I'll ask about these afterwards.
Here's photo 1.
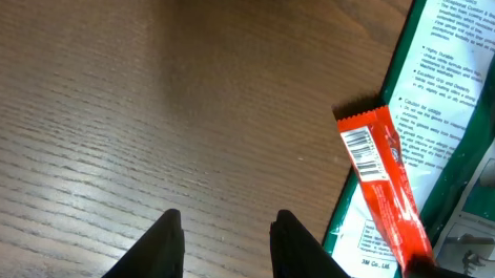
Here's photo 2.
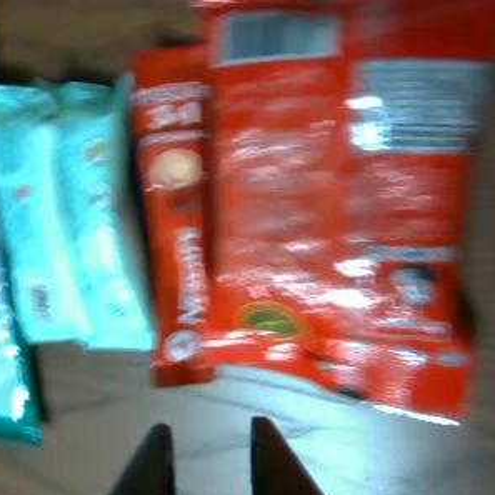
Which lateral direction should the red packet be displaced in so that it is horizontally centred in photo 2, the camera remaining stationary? right
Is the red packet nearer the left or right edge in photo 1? right
